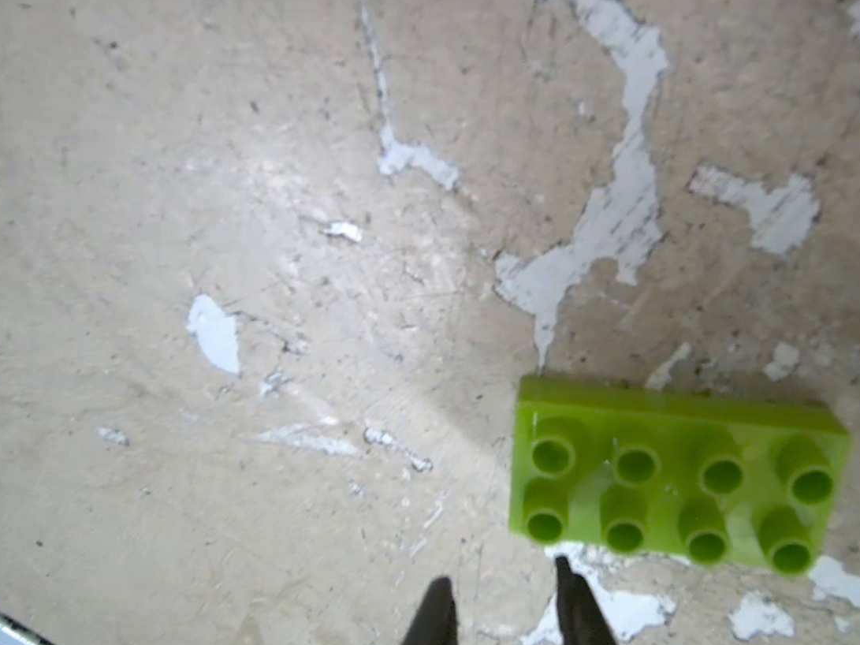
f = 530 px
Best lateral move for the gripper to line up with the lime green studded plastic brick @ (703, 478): right.
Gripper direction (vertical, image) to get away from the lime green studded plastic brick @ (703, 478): down.
